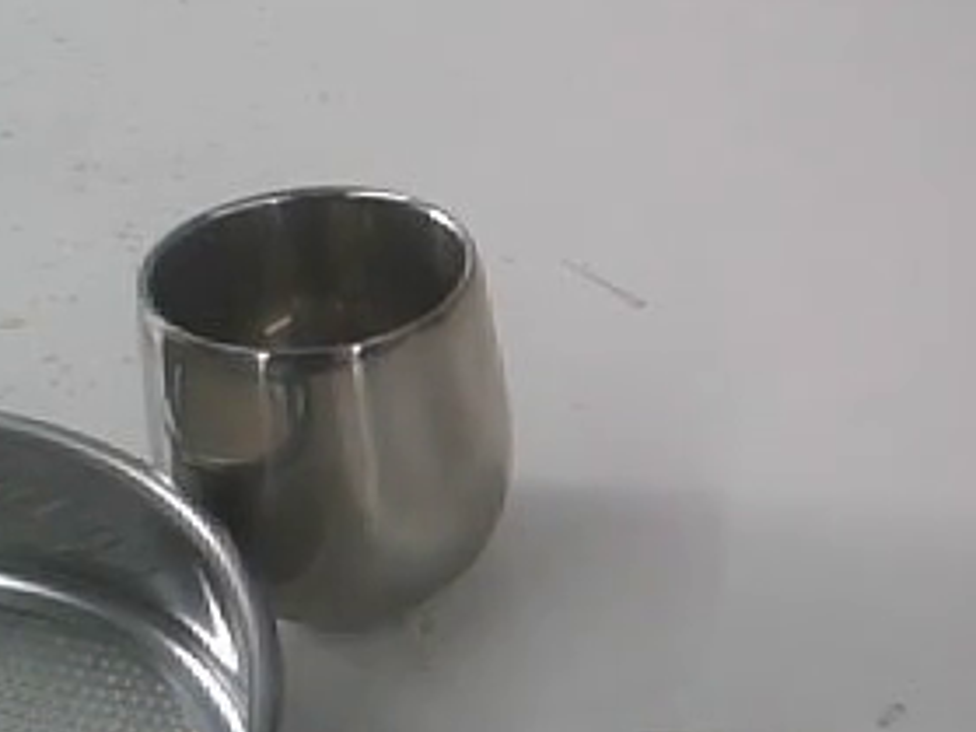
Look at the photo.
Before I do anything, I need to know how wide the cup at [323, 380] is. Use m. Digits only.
0.07
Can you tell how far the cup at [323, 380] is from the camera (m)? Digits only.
0.34
